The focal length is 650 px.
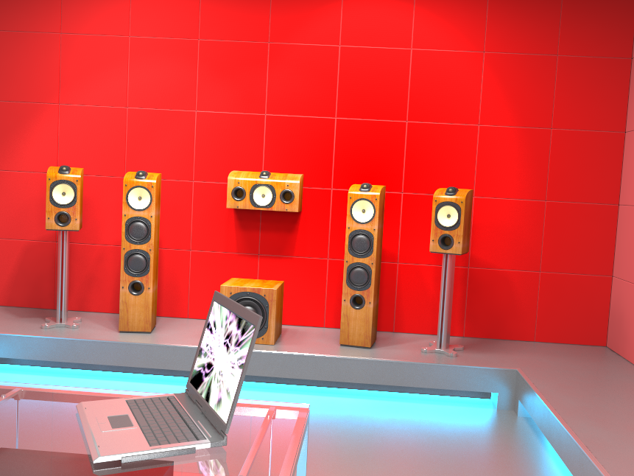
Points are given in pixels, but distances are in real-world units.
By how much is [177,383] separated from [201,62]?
7.29 feet

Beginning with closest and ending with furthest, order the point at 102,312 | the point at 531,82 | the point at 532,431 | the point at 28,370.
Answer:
the point at 532,431 < the point at 28,370 < the point at 531,82 < the point at 102,312

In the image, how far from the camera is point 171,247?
4763mm

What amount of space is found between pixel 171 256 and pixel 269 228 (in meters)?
0.75

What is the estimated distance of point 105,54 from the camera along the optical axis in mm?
4696

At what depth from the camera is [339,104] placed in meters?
4.59

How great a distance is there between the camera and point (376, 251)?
411cm

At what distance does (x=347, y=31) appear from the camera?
4.55 meters

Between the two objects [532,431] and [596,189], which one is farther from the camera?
[596,189]

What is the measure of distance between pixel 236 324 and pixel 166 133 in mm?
3433

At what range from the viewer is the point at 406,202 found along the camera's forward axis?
15.1 feet

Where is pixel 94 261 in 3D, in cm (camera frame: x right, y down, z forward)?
(-163, 17, 482)

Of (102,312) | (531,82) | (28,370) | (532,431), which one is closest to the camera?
(532,431)

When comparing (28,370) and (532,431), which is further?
(28,370)

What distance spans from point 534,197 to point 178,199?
99.5 inches

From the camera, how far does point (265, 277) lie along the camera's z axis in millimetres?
4723

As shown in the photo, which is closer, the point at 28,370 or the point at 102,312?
the point at 28,370

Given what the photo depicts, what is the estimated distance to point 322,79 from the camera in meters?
4.59

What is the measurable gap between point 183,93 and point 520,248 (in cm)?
263

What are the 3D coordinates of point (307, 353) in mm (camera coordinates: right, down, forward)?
(-58, 700, 3969)

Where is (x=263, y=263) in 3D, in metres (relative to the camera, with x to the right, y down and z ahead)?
(-0.38, 0.18, 4.72)

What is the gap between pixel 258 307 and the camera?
411 centimetres

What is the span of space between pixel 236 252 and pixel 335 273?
73 centimetres
